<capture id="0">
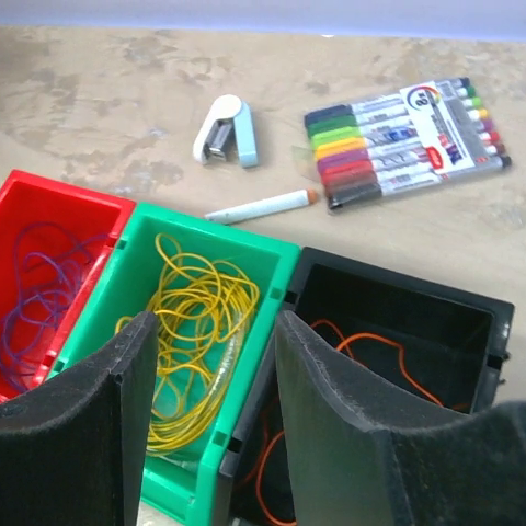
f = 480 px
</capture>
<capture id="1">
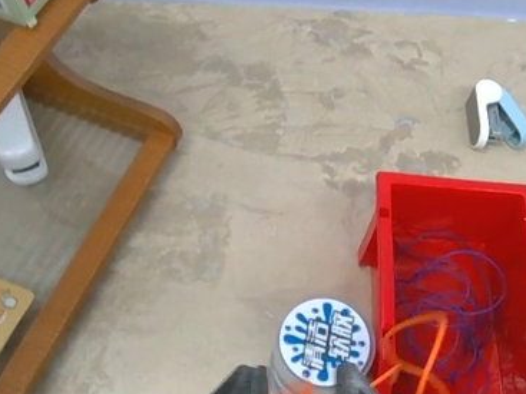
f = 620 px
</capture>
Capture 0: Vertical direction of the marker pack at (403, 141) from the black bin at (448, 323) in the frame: up
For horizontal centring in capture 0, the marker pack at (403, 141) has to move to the left.
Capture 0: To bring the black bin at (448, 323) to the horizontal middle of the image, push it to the left.
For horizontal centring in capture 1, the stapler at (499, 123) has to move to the left.
